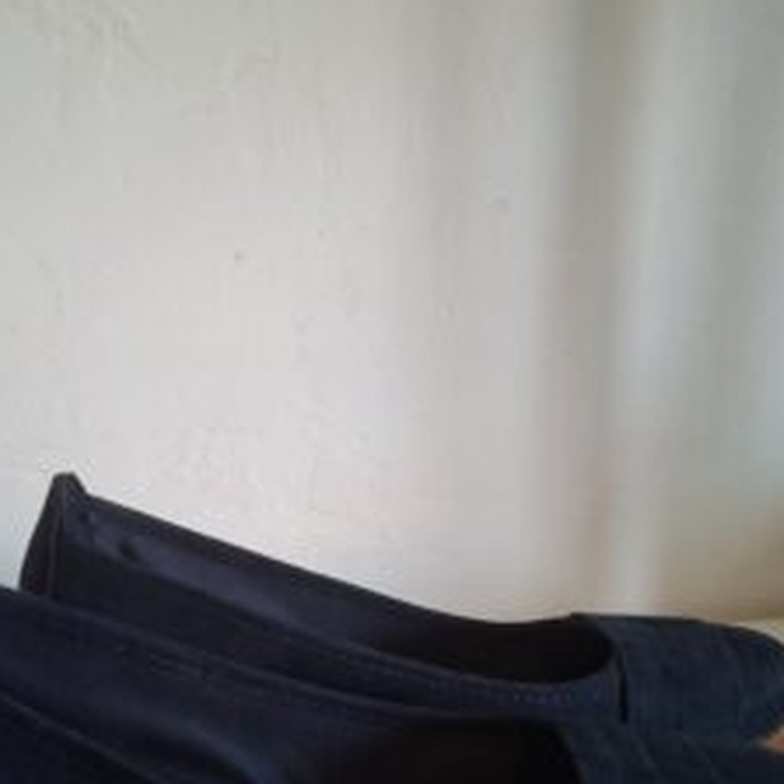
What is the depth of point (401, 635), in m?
0.257
